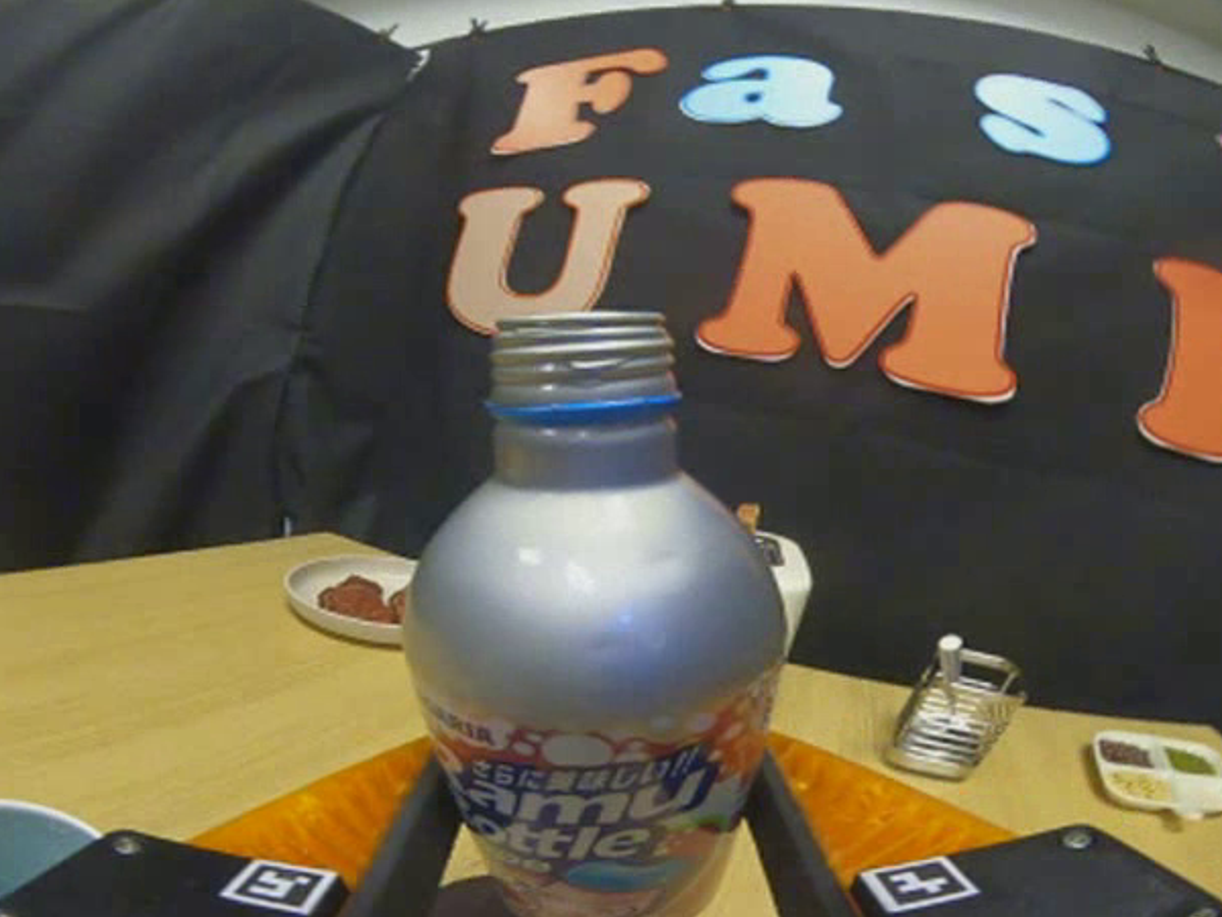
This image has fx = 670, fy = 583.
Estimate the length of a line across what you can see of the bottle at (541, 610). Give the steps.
Physical size ≈ 6.4 cm
Edges: (412, 577), (781, 673)
Size in pixels = √((781 − 412)² + (673 − 577)²) = 381 px
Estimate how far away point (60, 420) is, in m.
0.673
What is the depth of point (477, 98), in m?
0.871
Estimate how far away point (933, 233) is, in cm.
62.4
